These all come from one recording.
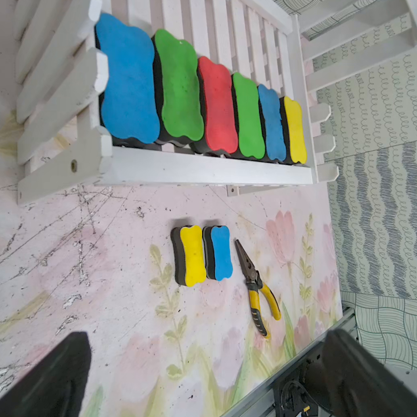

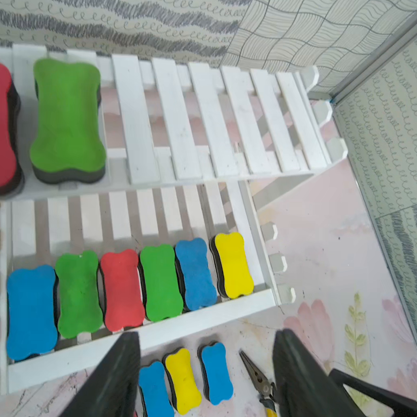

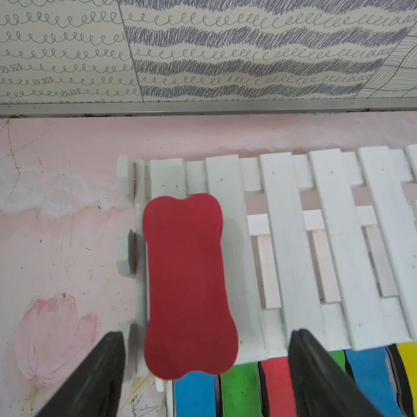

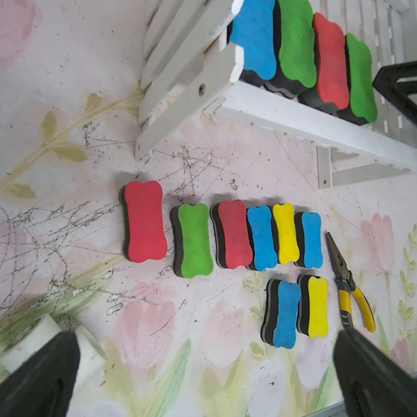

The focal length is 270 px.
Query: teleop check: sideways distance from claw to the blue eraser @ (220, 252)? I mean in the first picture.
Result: 1.9 centimetres to the right, more or less.
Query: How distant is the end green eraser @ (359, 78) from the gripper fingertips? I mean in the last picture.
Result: About 23.5 centimetres from the end green eraser @ (359, 78).
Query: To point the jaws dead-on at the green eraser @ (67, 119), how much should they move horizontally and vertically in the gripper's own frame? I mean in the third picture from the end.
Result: You'd go 7.8 centimetres to the left and 5.3 centimetres up.
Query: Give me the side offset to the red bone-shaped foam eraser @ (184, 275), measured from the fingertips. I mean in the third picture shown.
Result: Something like 1.0 centimetres to the left.
